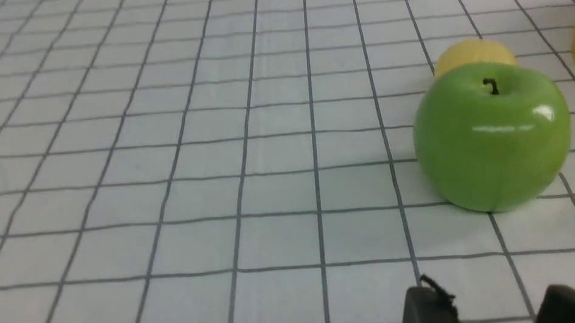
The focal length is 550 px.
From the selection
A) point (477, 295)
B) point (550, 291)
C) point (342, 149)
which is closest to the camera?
point (550, 291)

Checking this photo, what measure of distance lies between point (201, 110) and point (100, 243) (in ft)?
0.461

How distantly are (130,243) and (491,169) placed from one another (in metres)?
0.204

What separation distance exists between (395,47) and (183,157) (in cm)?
20.8

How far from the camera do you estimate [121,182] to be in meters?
0.363

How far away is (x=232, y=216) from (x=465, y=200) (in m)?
0.134

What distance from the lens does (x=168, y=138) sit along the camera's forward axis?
0.397 m

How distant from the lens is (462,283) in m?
0.280

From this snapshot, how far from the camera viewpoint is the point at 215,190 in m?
0.349

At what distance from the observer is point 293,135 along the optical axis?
388 mm

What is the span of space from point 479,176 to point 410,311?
0.197 metres

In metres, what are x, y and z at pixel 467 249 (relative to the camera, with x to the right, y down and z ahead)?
(0.097, 0.048, 0.296)

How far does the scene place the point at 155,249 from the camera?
315mm

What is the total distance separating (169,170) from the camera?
0.368 meters

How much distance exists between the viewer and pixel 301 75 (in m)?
0.449

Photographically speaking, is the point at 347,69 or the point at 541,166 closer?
the point at 541,166

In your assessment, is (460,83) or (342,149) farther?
(342,149)

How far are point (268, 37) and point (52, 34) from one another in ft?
0.709

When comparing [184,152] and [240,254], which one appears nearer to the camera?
[240,254]

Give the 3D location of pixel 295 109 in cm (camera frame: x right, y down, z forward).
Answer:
(0.6, -3.8, 41.1)

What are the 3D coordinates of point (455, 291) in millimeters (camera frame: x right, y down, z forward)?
(85, 65, 276)

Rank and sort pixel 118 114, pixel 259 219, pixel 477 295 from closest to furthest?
pixel 477 295 < pixel 259 219 < pixel 118 114

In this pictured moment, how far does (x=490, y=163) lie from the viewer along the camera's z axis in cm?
28.3
